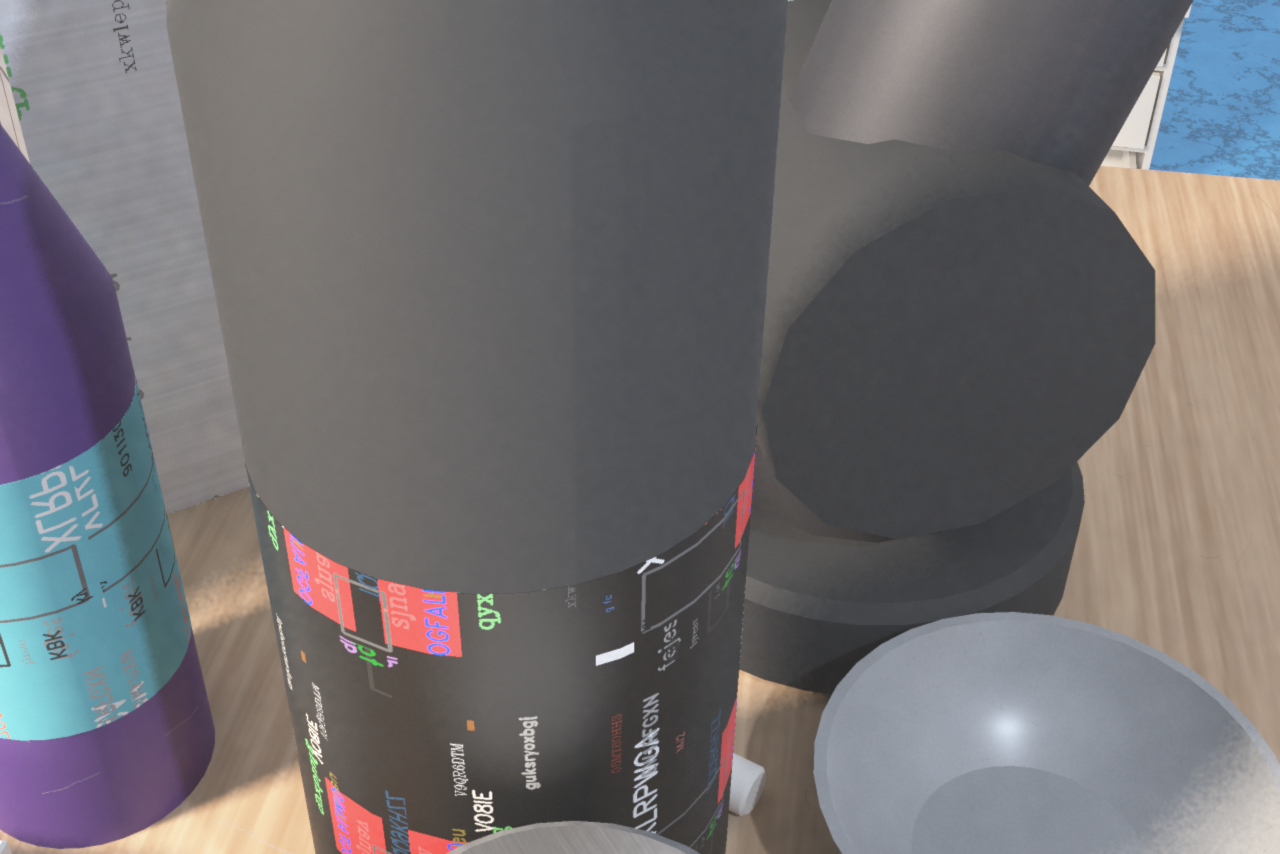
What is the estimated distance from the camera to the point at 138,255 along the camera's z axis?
43.5cm

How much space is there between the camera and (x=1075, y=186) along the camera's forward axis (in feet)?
1.197

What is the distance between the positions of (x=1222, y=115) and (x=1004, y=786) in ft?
6.821

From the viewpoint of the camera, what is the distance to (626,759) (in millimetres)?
273

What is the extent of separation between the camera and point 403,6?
0.191 m

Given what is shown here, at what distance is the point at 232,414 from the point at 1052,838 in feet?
0.863

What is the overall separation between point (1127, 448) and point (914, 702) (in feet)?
0.517

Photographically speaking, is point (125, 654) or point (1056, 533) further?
point (1056, 533)

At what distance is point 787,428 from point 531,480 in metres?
0.154

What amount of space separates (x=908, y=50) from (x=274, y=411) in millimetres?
188

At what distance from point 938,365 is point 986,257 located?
0.030 m

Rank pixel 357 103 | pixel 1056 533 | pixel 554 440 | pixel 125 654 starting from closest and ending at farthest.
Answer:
pixel 357 103
pixel 554 440
pixel 125 654
pixel 1056 533

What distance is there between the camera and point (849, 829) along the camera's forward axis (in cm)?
37.2

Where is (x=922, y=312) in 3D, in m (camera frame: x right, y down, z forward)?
(0.065, -0.026, 0.363)

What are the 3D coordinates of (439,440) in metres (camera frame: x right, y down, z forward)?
(-0.028, 0.002, 0.223)

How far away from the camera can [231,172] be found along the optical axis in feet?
0.695

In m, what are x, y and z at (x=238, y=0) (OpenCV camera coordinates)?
(-0.051, -0.054, 0.201)

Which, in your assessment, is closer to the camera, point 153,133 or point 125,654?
point 125,654

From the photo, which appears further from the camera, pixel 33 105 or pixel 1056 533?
pixel 1056 533

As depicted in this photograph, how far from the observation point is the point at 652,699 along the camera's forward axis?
268mm

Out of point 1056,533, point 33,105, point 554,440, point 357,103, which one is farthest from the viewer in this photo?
point 1056,533

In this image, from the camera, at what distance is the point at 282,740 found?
1.373 ft

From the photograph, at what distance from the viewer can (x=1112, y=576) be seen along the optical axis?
1.549 ft
